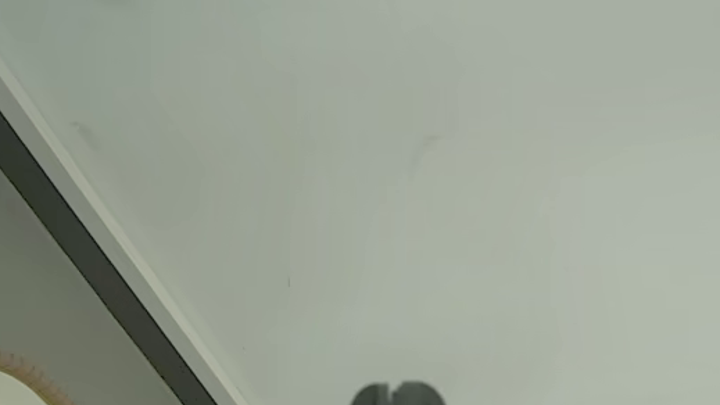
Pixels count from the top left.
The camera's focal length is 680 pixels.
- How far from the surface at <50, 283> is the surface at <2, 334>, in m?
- ~0.084 m.
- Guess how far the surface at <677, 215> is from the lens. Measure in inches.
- ~22.2 in.
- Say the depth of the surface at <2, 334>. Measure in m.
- ~0.579 m.
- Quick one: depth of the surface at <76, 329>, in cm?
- ~65.8 cm.
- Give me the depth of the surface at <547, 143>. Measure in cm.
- ~56.2 cm.
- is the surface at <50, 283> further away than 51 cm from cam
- Yes.
